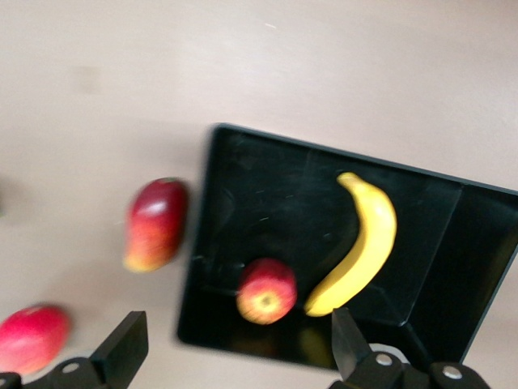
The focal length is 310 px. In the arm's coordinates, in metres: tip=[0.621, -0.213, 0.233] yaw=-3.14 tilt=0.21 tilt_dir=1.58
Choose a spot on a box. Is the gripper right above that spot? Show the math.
Box: pixel (267, 203)
Spot straight below the gripper: (252, 191)
Offset right in the image: about 0.018 m
Offset up in the image: about -0.016 m
Image right, in the arm's axes = (cos(yaw), sin(yaw)) = (cos(-3.14), sin(-3.14)) = (-1.000, -0.002)
Image up, in the arm's axes = (-sin(yaw), cos(yaw)) = (0.002, -1.000)
Move = offset right * image right + offset up * image up = 0.018 * (-1.000, -0.002) + (-0.016) * (0.002, -1.000) = (-0.018, 0.016) m
Target = tip + move = (0.621, -0.213) + (-0.018, 0.016) = (0.603, -0.197) m
Distance to move = sqrt((-0.018)^2 + 0.016^2) = 0.024 m
Lined up (within 0.02 m)? 0.024 >= 0.02, so no
